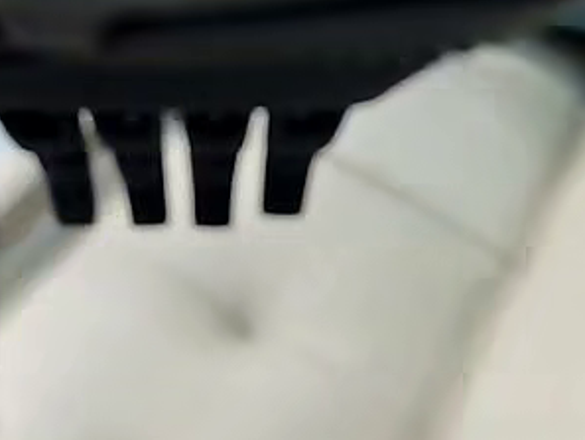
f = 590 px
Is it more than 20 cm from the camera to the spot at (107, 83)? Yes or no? no
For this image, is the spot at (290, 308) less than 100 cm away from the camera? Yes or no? yes
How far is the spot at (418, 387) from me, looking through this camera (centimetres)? Depth: 52.9 cm.
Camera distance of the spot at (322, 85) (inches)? Close to 3.2 in.
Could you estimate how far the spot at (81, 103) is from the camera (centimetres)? Maybe 7.9 cm.
